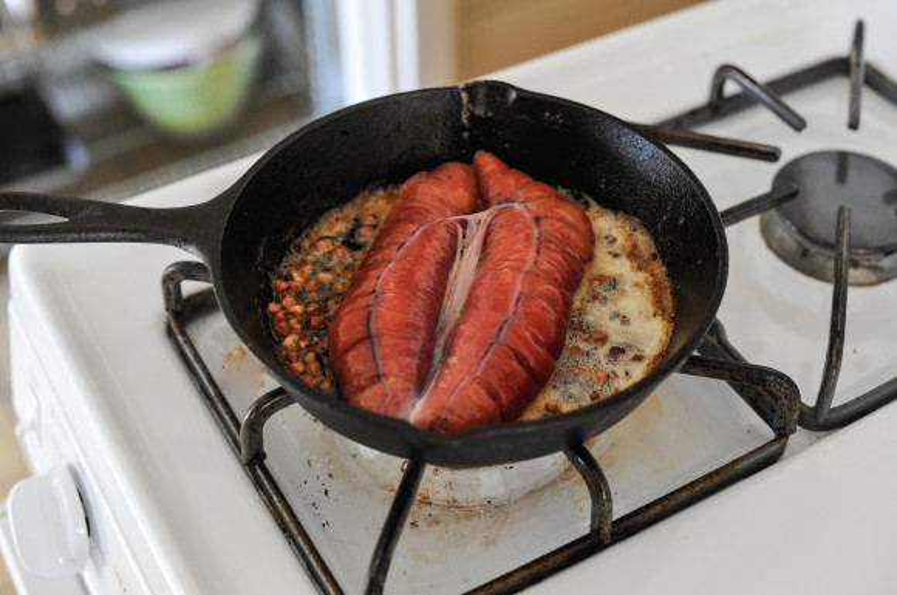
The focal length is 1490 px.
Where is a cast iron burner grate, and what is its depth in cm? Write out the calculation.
Location: (413, 475)
Edges: (218, 424), (775, 461)
Size in the image = √((775 - 218)² + (461 - 424)²) = 558 px
Actual size ≈ 27.0 cm
Distance = focal length · actual size / size in the image = 1490 · 27.0 / 558 = 72.1 cm
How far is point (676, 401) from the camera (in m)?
0.776
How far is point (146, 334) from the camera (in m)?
0.798
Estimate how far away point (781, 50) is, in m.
0.985
